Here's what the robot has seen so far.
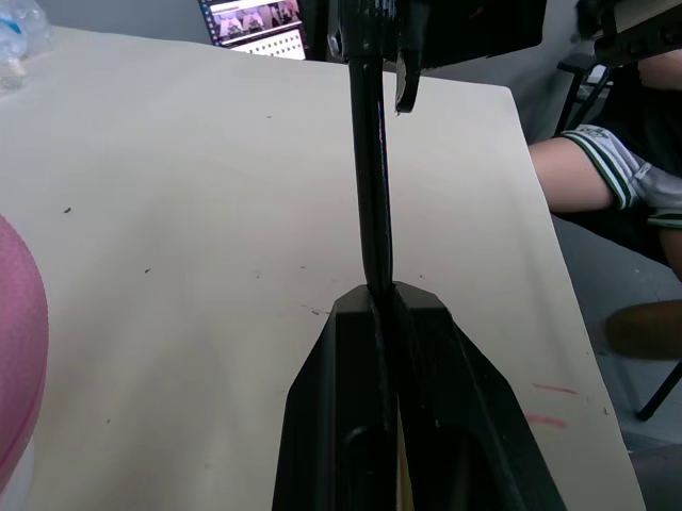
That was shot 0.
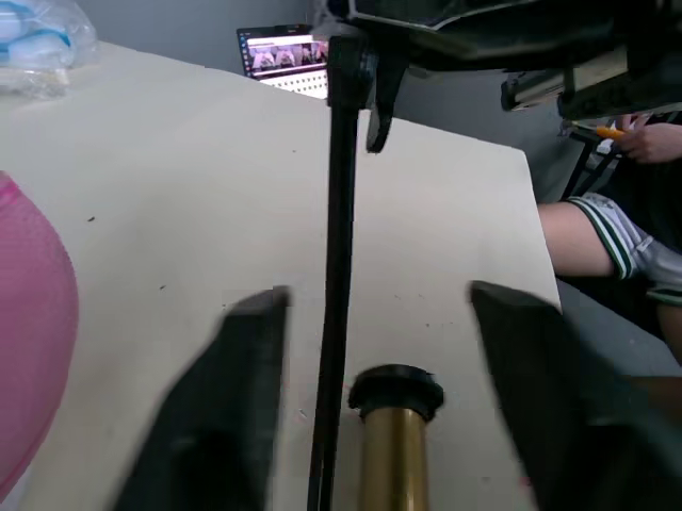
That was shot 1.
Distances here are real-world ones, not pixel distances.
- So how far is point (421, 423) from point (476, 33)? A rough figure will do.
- 14 centimetres
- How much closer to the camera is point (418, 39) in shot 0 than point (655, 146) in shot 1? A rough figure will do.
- 73 centimetres
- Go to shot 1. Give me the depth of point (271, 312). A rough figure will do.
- 8 centimetres
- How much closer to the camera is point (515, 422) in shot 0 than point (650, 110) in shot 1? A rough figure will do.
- 4 centimetres
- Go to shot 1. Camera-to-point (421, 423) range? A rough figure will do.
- 17 centimetres
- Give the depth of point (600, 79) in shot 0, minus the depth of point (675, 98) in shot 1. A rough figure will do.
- 84 centimetres
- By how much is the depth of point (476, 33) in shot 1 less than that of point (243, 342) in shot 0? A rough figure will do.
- 12 centimetres
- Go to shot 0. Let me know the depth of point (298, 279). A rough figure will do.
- 24 centimetres
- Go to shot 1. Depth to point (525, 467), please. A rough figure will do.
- 7 centimetres
